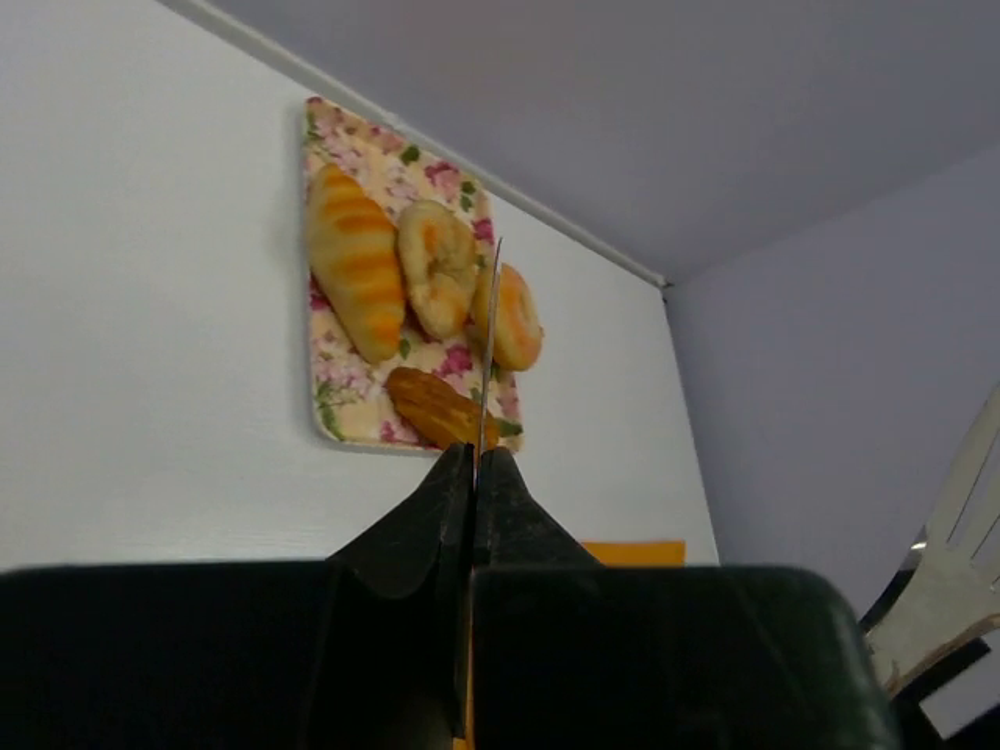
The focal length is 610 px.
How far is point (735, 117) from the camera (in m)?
0.65
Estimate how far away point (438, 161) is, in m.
0.59
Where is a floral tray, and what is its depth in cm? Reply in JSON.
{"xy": [397, 172], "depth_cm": 56.2}
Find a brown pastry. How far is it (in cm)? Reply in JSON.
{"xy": [442, 414], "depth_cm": 46.6}
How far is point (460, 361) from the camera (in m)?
0.54
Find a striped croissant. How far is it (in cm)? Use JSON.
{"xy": [349, 230], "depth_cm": 42.6}
